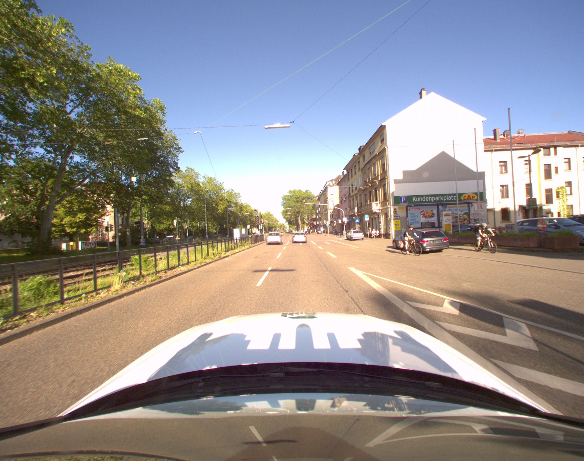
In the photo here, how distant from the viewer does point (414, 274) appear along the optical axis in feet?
24.2

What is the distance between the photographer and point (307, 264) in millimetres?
9931

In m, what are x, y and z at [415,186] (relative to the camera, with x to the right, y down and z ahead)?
(14.41, -5.06, 26.45)

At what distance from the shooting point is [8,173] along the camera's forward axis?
21243mm

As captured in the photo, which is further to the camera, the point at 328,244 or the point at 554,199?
the point at 554,199

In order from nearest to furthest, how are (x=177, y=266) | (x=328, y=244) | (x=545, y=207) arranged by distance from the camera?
(x=177, y=266) < (x=328, y=244) < (x=545, y=207)

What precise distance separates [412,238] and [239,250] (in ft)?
38.1

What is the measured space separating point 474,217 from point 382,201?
35.2 feet

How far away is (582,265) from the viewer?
7.86 meters

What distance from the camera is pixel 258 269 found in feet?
28.9

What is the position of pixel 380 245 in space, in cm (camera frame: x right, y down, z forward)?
(796, 147, 2068)

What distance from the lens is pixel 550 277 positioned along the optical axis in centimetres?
656

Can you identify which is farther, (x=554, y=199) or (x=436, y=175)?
(x=554, y=199)

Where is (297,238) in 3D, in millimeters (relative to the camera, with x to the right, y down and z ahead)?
(115, 1079, 26007)

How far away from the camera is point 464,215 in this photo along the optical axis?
26.4m

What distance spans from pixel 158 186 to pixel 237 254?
22.9 metres

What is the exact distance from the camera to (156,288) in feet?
20.0

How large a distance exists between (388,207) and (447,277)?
2205 centimetres

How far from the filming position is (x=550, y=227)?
1257 centimetres

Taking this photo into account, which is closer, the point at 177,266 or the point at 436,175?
the point at 177,266

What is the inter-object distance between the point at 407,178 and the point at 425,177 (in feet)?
7.12

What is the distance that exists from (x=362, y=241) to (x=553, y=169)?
30.9 meters

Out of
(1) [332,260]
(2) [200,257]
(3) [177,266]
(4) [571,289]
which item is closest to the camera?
(4) [571,289]
